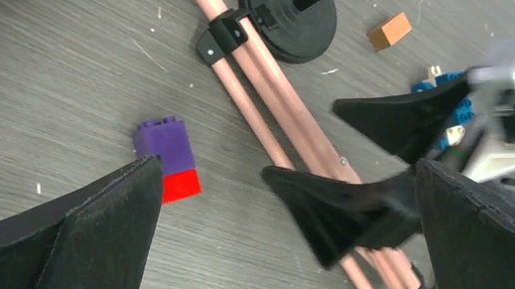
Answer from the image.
**Question:** If the gripper moves right, does it get farther from the wooden block at (387, 35)?
**Answer:** no

**Question:** Would the gripper fingertips overshoot the black clamp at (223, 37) given a forward move of 12 in?
**Answer:** yes

**Question:** To narrow the gripper's gap from the black clamp, is a move to the left or to the right needed?
**Answer:** left

